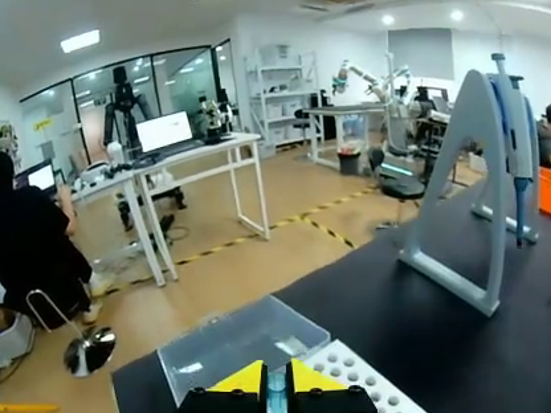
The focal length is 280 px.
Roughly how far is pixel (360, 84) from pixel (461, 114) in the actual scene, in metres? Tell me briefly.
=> 5.82 metres
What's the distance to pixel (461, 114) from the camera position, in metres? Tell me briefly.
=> Close to 0.25 metres.
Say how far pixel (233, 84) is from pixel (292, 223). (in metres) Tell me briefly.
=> approx 4.06 metres
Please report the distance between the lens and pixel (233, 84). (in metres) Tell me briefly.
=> Close to 5.20 metres.
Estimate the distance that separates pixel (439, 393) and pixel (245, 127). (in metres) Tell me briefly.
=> My estimate is 5.10 metres.
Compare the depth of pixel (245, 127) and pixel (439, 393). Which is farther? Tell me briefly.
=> Pixel (245, 127) lies farther out.
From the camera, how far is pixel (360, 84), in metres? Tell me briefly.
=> About 5.28 metres.
